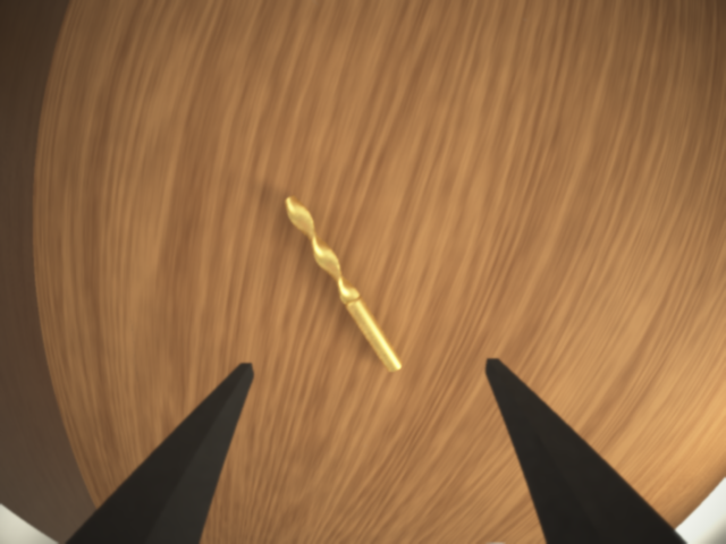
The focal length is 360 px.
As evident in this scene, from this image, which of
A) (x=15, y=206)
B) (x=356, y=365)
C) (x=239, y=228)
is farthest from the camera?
(x=15, y=206)

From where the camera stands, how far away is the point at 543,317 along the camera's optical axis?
0.196 m

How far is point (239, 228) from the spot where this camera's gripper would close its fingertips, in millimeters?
108

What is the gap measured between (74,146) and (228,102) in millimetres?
106

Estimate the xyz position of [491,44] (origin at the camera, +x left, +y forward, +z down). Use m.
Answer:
(-0.064, 0.144, -0.113)

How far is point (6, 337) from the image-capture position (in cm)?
115.9

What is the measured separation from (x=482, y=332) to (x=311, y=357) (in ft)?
0.331

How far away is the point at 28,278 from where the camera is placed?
1054mm

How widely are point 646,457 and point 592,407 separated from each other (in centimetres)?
16.3

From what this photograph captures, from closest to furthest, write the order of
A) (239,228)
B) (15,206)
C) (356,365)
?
(239,228), (356,365), (15,206)

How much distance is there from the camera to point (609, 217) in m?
0.175

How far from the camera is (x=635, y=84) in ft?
0.481

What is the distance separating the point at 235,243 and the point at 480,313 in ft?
0.457

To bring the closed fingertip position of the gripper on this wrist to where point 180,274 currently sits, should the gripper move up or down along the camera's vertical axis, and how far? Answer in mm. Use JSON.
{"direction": "up", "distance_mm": 28}

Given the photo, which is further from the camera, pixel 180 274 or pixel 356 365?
pixel 356 365

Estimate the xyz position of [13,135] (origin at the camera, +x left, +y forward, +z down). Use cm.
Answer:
(139.0, 84.8, -54.3)

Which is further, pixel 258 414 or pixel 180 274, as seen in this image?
pixel 258 414

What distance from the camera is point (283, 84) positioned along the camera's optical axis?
0.493ft

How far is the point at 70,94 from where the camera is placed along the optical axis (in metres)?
0.142

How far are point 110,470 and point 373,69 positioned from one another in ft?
1.307

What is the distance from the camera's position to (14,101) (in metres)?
0.800

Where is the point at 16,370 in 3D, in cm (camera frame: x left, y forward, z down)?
(188.6, 123.0, 53.4)

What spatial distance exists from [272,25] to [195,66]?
4.4 cm

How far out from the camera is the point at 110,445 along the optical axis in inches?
9.27

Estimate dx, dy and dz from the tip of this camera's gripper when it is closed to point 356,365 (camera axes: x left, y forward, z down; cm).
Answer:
(0.6, 9.8, 2.5)

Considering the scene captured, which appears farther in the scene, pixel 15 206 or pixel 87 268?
pixel 15 206

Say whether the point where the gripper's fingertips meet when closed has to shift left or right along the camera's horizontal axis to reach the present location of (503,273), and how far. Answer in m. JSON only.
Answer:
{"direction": "right", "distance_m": 0.075}
